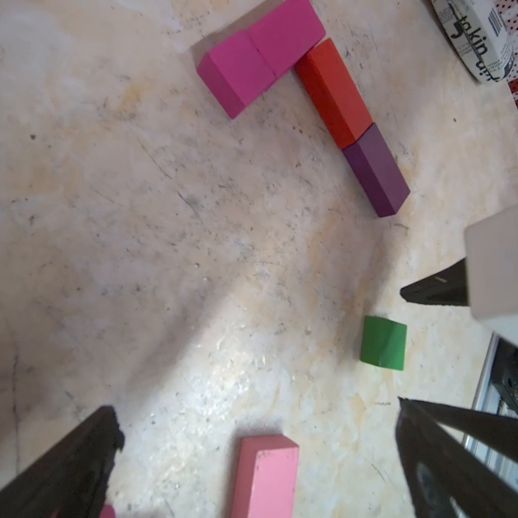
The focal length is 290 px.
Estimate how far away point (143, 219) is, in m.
0.135
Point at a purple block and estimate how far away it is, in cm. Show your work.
Position in the image: (370, 159)
Opposite edges: (359, 138), (398, 209)
Span in pixels = √((398 - 359)² + (209 - 138)²) = 81 px
Real span ≈ 5.8 cm
Depth = focal length × real span / span in pixels = 290 × 5.8 / 81 = 20.8 cm
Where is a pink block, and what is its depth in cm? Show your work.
Position in the image: (269, 456)
Opposite edges: (237, 474), (295, 481)
Span in pixels = √((295 - 237)² + (481 - 474)²) = 58 px
Real span ≈ 3.1 cm
Depth = focal length × real span / span in pixels = 290 × 3.1 / 58 = 15.5 cm
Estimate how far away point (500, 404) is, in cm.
30.3
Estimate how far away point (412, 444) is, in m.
0.086
